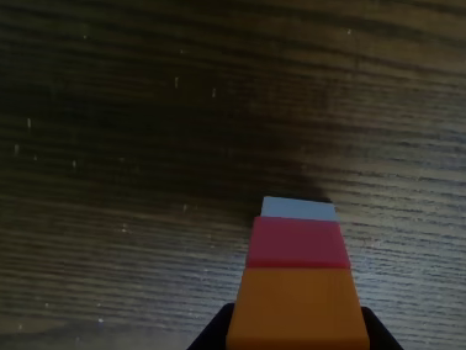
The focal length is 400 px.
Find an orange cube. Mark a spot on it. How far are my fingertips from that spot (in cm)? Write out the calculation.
Where the fingertips would meet: at (293, 331), depth ≈ 9.6 cm
Orange cube: at (296, 337), depth ≈ 7.5 cm
Ahead = object depth − fingertip depth = 7.5 − 9.6 = -2.1 cm
Right of the fingertips ≈ 0.1 cm
Down from the fingertips ≈ -0.7 cm
Distance = √(ahead² + right² + down²) = √((-2.1)² + 0.1² + (-0.7)²) = 2.2 cm
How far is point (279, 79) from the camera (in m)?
0.136
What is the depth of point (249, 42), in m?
0.133
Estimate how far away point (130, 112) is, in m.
0.138
